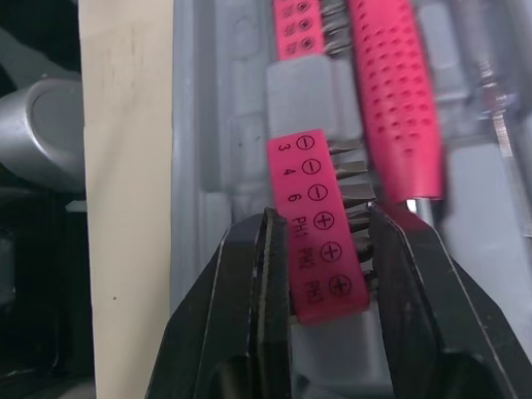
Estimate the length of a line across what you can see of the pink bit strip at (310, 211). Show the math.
Real size ≈ 5.0 cm
Opposite edges: (294, 134), (334, 318)
Apparent size = √((334 - 294)² + (318 - 134)²) = 188 px
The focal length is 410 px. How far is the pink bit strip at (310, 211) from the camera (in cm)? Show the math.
Depth = focal length × real size / apparent size = 410 × 5.0 / 188 = 10.9 cm
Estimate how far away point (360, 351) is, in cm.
10.0
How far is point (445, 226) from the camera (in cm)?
10.7
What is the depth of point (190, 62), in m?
0.134
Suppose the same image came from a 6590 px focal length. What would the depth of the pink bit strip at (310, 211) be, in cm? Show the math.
Depth = focal length × real size / apparent size = 6590 × 5.0 / 188 = 175.3 cm
